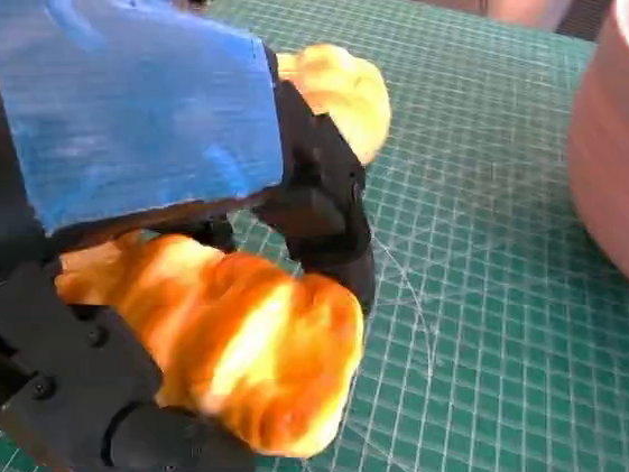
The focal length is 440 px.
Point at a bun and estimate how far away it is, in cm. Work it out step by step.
Pixel: (345, 95)
Edges: (305, 47), (387, 134)
Size in pixels = sqrt((387 - 305)^2 + (134 - 47)^2) = 120 px
True size: about 6.0 cm
Depth = focal length * true size / size in pixels = 440 * 6.0 / 120 = 22.0 cm
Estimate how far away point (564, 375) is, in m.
0.183
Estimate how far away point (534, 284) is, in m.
0.210
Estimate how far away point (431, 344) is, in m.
0.187
